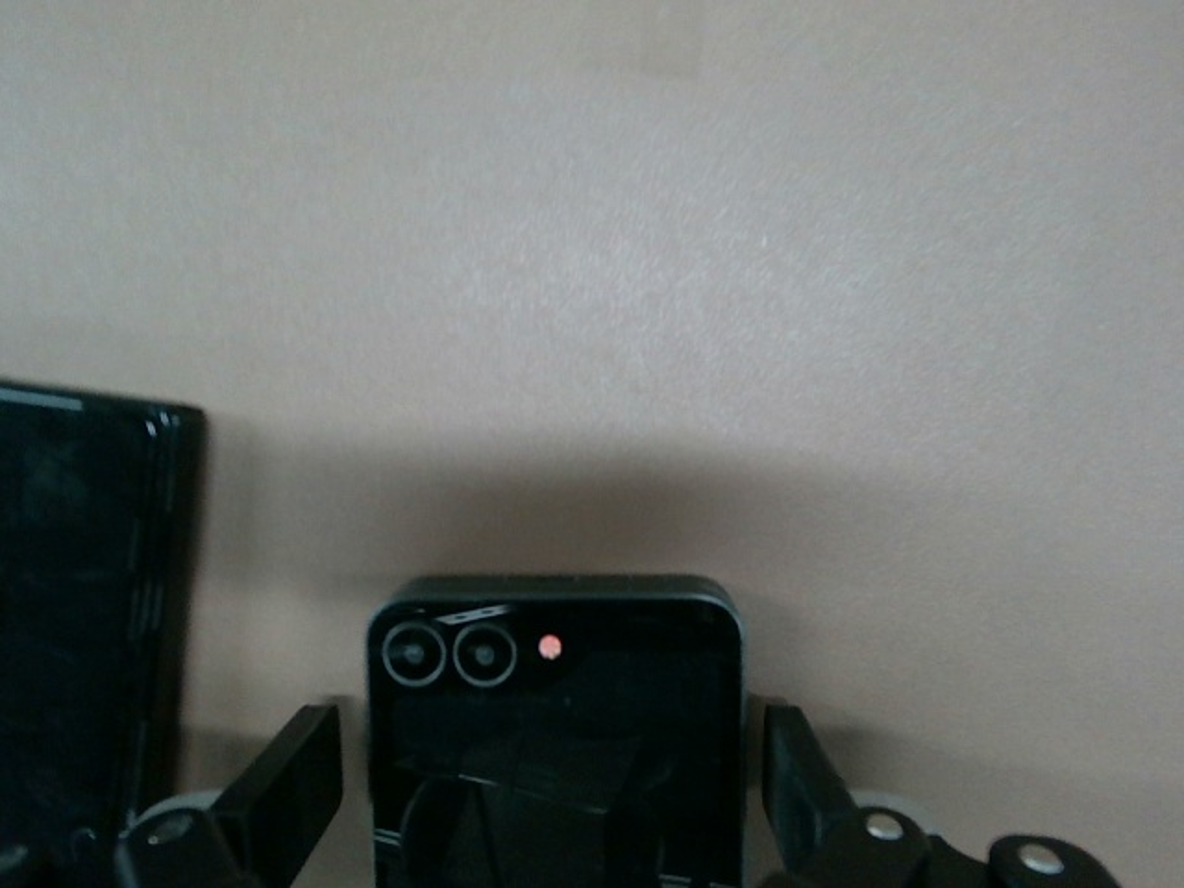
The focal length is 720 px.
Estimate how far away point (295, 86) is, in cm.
14.1
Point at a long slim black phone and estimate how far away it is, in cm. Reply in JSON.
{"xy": [82, 613], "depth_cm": 13.9}
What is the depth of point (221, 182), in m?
0.142
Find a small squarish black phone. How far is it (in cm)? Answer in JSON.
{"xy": [555, 731], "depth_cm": 13.2}
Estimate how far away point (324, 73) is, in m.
0.140
